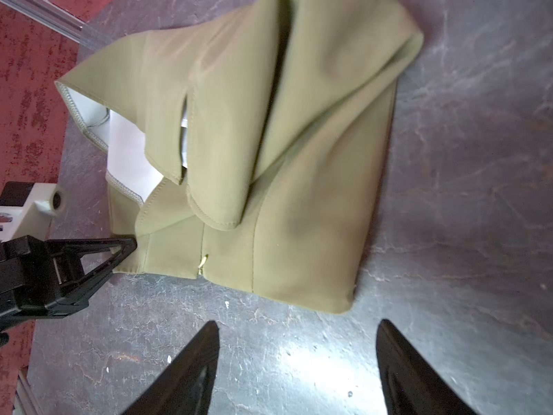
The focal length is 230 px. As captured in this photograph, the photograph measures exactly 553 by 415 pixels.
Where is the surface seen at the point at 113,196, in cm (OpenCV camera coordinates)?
(-20.8, -1.3, 31.6)

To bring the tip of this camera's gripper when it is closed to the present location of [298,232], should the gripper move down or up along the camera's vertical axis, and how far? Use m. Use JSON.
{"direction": "up", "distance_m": 0.035}

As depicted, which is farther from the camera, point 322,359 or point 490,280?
point 322,359

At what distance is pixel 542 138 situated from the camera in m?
0.101

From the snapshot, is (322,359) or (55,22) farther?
(55,22)

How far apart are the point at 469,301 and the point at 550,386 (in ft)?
0.131

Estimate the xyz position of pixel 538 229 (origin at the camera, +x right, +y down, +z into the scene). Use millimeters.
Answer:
(123, 10, 100)

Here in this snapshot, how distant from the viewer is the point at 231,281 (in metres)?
0.189

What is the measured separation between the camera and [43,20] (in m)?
0.540

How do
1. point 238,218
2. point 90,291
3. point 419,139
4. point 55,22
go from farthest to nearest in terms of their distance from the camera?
point 55,22 → point 90,291 → point 238,218 → point 419,139

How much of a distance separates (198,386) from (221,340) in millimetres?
143

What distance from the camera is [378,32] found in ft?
0.404

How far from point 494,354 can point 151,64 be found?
0.337 metres

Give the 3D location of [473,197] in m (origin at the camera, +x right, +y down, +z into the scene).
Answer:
(0.105, -0.005, 0.115)

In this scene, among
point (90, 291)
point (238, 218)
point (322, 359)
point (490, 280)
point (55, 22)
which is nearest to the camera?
point (490, 280)

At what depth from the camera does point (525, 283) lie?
10.1 centimetres

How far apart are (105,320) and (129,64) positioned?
32.4 cm

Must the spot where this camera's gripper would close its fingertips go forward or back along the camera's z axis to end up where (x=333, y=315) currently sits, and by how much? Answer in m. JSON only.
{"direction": "forward", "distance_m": 0.059}

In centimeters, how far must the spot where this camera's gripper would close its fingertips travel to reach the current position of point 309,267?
5.6

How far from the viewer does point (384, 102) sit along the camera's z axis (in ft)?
0.464

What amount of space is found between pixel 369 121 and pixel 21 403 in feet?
2.655

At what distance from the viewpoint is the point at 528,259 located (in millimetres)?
101

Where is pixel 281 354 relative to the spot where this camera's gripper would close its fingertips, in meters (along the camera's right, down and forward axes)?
(-0.004, 0.053, 0.080)

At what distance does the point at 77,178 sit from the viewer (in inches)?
18.34

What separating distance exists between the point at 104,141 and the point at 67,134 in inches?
9.46

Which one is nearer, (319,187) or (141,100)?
(319,187)

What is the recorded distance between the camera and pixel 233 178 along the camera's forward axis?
0.168 m
